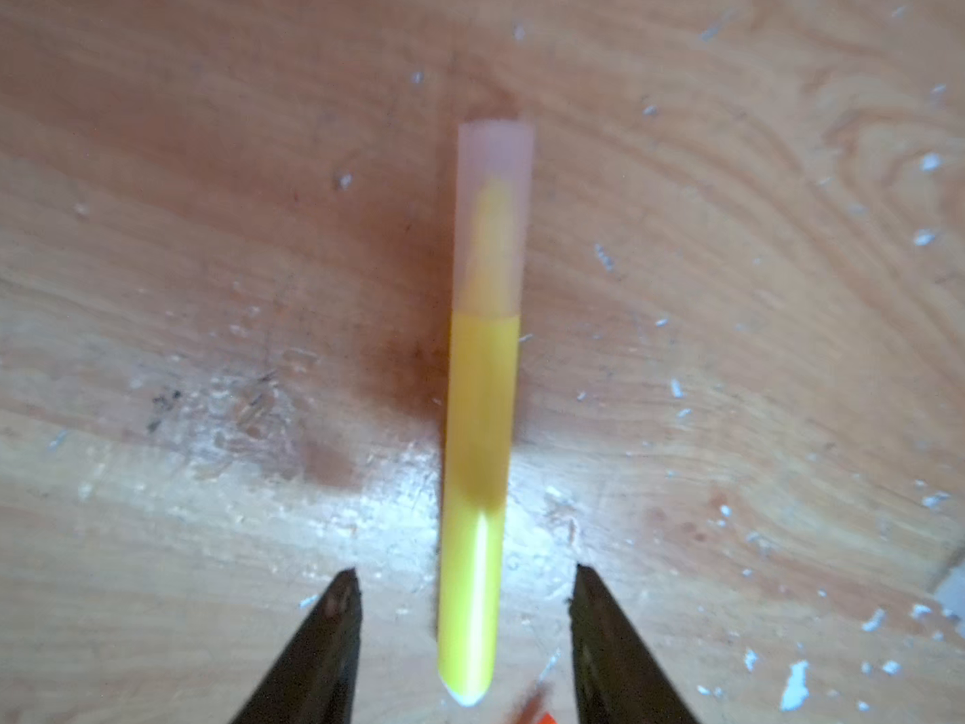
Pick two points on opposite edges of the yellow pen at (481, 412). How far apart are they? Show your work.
Physical size ≈ 1.5 cm
Edges: (447, 411), (513, 414)
Size in the image = √((513 − 447)² + (414 − 411)²) = 66 px
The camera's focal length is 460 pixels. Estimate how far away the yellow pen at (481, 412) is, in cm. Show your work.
Distance = focal length × physical size ÷ size in the image = 460 × 1.5 ÷ 66 = 10.5 cm
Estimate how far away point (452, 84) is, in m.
0.10
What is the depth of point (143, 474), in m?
0.11
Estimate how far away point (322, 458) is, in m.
0.11
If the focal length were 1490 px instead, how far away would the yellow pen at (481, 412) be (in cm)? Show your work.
Distance = focal length × physical size ÷ size in the image = 1490 × 1.5 ÷ 66 = 33.9 cm
